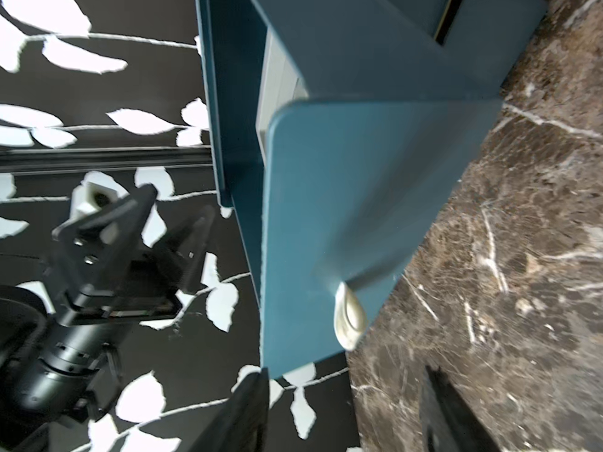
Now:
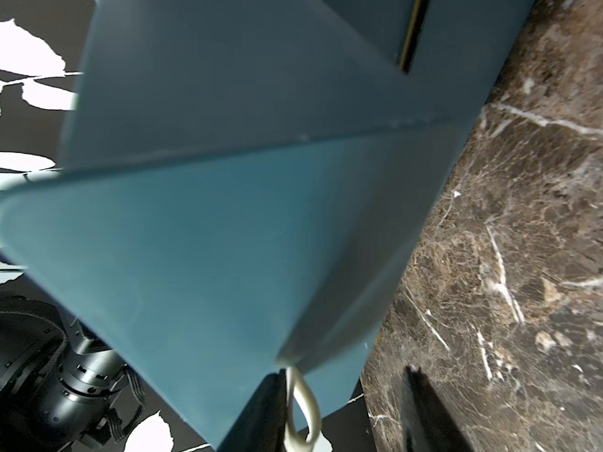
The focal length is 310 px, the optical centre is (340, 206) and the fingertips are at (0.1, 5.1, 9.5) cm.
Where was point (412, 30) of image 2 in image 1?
[438, 33]
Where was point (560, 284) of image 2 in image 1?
[540, 258]
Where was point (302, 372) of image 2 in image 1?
[352, 289]
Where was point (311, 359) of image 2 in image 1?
[357, 280]
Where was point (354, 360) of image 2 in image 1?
[380, 294]
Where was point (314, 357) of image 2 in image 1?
[359, 280]
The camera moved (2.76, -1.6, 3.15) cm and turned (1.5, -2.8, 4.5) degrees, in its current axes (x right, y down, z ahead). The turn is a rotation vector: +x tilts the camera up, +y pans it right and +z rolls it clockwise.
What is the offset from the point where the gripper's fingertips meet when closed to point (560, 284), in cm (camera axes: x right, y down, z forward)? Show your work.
Match in image 1: (540, 258)
Lens distortion: small
Corrected for the turn = (540, 258) rotated by (-1.5, 2.8, -4.5) degrees = (567, 251)
Shift in y = 251 - 284 = -33 px
Pixels from centre = 251 - 206 = 45 px
Depth = (focal length * move down - pixels from centre * move ahead) / shift = (310 * (-1.6) - 45 * 3.15) / (-33) = (-496 - 141.75) / (-33) = -637.75 / (-33) = 19.3 cm
Right of the camera ≈ 13.7 cm
Down from the camera ≈ 4.5 cm
From the fingertips = (right, down, depth) - fingertips = (13.7, 4.5, 19.3) - (0.1, 5.1, 9.5) = (13.6, -0.6, 9.8) cm
If I closed now, would that point be between the fingertips? no
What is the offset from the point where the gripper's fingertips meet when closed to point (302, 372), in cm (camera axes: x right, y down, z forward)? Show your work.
Match in image 1: (352, 289)
Lens distortion: small
Corrected for the turn = (352, 289) rotated by (-1.5, 2.8, -4.5) degrees = (374, 296)
Shift in y = 296 - 372 = -76 px
Pixels from centre = 296 - 206 = 90 px
Depth = (focal length * move down - pixels from centre * move ahead) / shift = (310 * (-1.6) - 90 * 3.15) / (-76) = (-496 - 283.5) / (-76) = -779.5 / (-76) = 10.3 cm
Right of the camera ≈ -1.2 cm
Down from the camera ≈ 5.1 cm
From the fingertips = (right, down, depth) - fingertips = (-1.2, 5.1, 10.3) - (0.1, 5.1, 9.5) = (-1.3, 0.0, 0.8) cm
If I closed now, would that point be between the fingertips? maybe
